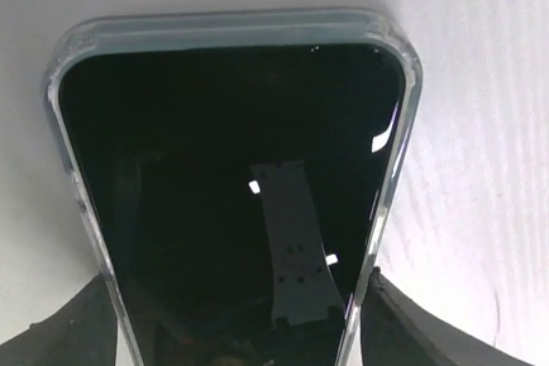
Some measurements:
(1) Estimate the distance between the fingertips and the phone at (233, 204). Answer in meters.
Solution: 0.040 m
